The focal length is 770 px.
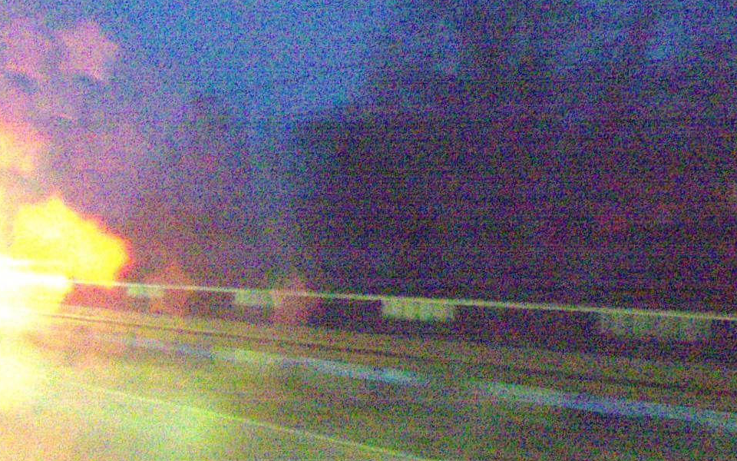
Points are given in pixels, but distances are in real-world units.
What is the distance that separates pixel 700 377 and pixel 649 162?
32.6ft

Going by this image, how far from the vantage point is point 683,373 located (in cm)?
2233

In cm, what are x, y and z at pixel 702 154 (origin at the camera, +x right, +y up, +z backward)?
(1128, 251, -2672)

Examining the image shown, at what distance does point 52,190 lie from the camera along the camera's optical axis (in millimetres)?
6080

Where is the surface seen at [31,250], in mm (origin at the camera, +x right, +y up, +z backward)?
(-2667, -157, -5906)

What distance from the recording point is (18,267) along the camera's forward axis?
19.0 ft

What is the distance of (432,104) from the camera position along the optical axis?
114 feet

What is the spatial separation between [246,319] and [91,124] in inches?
102

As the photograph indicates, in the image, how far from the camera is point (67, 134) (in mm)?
6282

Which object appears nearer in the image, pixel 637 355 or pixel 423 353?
pixel 637 355

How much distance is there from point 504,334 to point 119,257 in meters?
21.9

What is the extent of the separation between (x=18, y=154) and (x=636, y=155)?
85.7 feet

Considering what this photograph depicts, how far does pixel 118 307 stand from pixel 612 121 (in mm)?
28872

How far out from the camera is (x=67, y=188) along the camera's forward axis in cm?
620

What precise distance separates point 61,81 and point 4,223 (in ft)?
3.86

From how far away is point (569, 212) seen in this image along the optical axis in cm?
2926

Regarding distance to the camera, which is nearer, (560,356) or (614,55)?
(560,356)

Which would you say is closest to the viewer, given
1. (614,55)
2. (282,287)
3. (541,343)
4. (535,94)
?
(282,287)

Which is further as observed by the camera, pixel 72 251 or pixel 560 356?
pixel 560 356

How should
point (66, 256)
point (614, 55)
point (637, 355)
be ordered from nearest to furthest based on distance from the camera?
point (66, 256)
point (637, 355)
point (614, 55)

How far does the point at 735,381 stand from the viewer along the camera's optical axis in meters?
21.3

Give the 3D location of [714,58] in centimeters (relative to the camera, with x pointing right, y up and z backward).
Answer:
(1166, 570, -2670)

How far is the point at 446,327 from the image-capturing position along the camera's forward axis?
1095 inches
